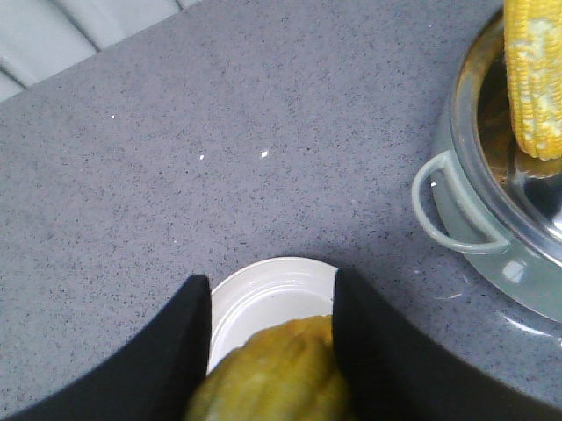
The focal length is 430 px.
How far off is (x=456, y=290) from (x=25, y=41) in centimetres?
55.4

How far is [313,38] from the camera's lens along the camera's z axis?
0.508 meters

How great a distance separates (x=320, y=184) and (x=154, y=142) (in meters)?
0.208

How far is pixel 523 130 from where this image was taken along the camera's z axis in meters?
0.311

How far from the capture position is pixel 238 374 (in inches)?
3.65

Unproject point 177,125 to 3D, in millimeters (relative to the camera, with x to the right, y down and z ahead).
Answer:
(-111, -79, 512)

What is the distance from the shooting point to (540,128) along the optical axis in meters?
0.300

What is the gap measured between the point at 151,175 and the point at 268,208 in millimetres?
147

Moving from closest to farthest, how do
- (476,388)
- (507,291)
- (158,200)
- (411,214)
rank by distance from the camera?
(476,388) → (507,291) → (411,214) → (158,200)

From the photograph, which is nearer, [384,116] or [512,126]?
[512,126]

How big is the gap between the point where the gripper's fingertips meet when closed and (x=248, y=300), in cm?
28.8

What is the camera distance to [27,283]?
48.7 centimetres

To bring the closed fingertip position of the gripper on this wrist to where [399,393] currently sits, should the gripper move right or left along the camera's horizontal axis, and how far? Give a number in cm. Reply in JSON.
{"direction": "right", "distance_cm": 1.9}

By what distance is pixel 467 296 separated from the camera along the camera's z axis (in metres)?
0.369

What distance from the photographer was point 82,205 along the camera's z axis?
505mm

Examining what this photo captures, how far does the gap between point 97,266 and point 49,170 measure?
0.151 metres

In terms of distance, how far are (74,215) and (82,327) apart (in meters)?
0.129

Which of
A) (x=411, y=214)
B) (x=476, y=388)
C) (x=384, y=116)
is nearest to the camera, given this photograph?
(x=476, y=388)

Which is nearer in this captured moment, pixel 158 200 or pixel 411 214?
pixel 411 214

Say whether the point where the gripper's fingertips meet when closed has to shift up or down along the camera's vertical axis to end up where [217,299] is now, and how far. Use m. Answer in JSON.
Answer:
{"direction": "down", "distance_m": 0.067}

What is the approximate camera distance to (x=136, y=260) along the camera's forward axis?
462mm

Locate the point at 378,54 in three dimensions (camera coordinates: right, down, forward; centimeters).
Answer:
(11.6, -15.0, 47.6)

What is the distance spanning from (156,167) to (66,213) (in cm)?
11.9

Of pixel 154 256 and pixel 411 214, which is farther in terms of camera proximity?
pixel 154 256

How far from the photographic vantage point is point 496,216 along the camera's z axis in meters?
0.258

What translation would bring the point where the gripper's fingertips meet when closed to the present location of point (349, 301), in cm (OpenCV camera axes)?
(1.7, -0.5, -2.1)

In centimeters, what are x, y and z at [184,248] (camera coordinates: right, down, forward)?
(-9.0, 5.8, 45.2)
